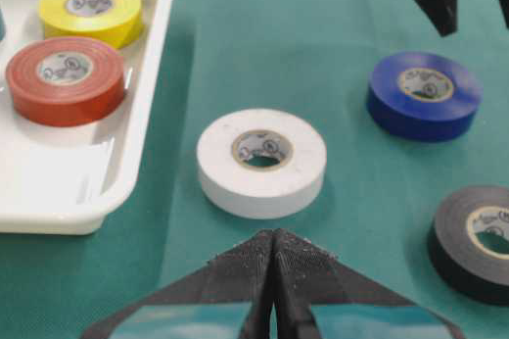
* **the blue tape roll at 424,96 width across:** 6.3 centimetres
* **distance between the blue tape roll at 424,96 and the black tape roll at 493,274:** 13.4 centimetres
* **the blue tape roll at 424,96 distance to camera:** 37.3 centimetres
